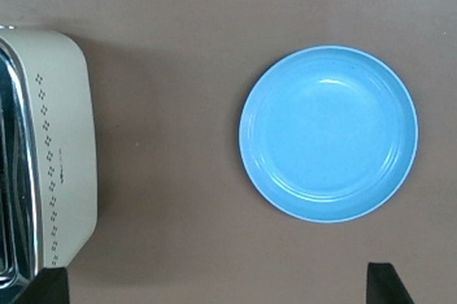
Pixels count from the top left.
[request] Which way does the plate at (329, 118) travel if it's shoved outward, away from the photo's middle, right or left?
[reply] Right.
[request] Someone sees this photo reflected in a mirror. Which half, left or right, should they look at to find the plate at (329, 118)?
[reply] Left.
